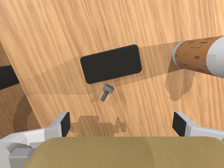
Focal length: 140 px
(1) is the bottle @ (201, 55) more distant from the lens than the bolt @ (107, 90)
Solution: No.
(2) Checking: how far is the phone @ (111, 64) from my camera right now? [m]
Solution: Around 0.35 meters.
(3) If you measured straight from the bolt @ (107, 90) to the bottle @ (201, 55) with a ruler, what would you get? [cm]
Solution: 21 centimeters or so.
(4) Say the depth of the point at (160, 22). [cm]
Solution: 34 centimeters.
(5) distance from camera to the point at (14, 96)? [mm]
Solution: 1068 millimeters, roughly.
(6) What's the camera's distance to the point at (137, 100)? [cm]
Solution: 38 centimeters from the camera.
